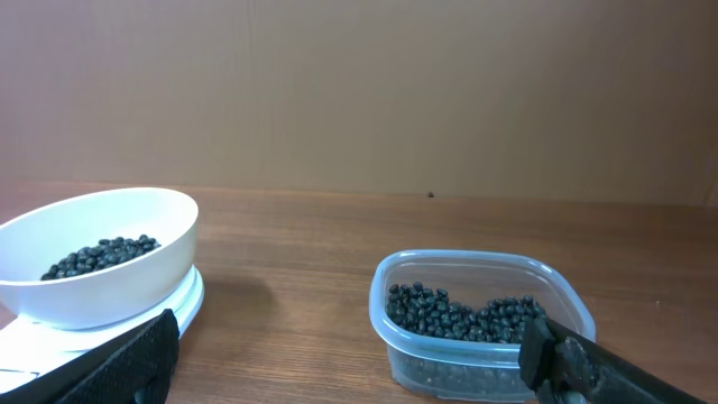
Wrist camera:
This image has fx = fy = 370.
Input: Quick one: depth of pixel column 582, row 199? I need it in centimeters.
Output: roughly 61.1 centimeters
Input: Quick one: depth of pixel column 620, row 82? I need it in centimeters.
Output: roughly 52.6 centimeters
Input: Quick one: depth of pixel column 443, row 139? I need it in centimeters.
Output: roughly 58.8 centimeters
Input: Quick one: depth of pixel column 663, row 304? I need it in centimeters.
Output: roughly 38.2 centimeters
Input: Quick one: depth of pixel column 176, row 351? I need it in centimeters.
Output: roughly 9.5 centimeters
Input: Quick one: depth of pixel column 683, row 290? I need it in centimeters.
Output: roughly 40.5 centimeters
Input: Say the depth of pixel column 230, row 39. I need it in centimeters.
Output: roughly 54.8 centimeters
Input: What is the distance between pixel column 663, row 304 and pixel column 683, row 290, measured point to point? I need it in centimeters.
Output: roughly 4.9 centimeters
